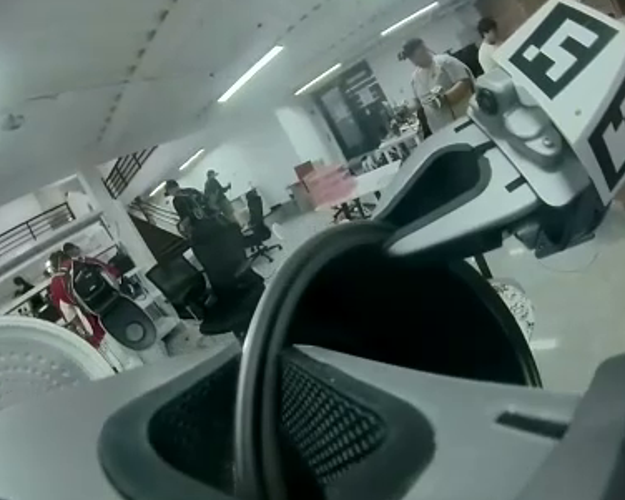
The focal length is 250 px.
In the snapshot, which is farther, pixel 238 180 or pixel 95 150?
pixel 238 180

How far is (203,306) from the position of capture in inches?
78.83

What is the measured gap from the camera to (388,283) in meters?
0.163

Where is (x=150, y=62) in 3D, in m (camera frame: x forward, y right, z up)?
(1.774, -1.571, 1.923)

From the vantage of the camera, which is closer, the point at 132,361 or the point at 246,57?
the point at 132,361

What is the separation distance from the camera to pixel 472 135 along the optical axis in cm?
15.8

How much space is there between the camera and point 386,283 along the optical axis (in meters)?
0.162

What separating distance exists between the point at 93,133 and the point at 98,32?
170.1 cm

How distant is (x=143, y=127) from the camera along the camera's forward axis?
2.962 meters

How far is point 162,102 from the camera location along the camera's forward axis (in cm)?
266.4

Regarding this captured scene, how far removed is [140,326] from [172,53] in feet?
8.891

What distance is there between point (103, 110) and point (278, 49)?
2234 millimetres

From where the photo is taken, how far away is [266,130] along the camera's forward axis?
474.9 cm

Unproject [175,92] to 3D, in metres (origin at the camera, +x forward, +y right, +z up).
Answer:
(2.660, -1.794, 2.163)

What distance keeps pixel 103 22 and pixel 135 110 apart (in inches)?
66.06

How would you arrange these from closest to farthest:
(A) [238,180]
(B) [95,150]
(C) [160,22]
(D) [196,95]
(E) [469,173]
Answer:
1. (E) [469,173]
2. (C) [160,22]
3. (B) [95,150]
4. (D) [196,95]
5. (A) [238,180]

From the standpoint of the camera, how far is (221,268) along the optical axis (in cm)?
199.4
